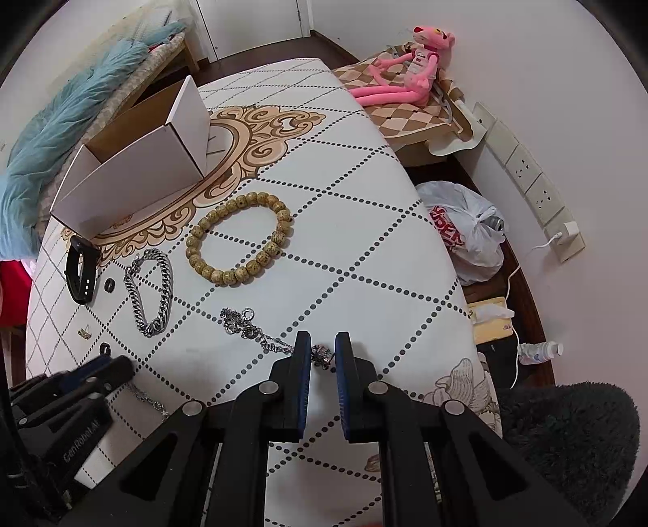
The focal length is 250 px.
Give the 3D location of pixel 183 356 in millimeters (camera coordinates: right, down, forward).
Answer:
(-95, 55, 144)

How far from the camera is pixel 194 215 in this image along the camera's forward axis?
18.7cm

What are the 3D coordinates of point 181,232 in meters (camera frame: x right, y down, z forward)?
(-0.118, -0.036, 0.182)

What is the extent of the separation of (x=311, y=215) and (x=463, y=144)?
23.25 inches

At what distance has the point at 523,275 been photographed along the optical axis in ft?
1.629

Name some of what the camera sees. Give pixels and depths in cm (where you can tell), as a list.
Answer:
- pink plush toy (409, 69): 50.6 cm
- tablecloth (365, 203): 17.5 cm
- wooden bead bracelet (239, 239)
- small dark pendant (322, 356): 13.8 cm
- thin necklace (251, 328)

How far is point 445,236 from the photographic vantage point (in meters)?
0.462

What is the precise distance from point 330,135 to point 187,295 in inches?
7.27

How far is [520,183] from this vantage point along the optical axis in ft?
1.382

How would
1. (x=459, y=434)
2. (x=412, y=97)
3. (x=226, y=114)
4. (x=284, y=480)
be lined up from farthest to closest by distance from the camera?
(x=412, y=97), (x=226, y=114), (x=284, y=480), (x=459, y=434)

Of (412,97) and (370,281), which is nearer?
(370,281)

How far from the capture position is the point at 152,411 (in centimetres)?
13.0

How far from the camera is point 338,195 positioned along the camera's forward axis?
0.179 meters

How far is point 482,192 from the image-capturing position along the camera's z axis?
58.5cm

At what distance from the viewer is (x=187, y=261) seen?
171mm

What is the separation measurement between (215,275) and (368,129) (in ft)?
0.618

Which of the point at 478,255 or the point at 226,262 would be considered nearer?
the point at 226,262

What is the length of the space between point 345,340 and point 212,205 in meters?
0.154
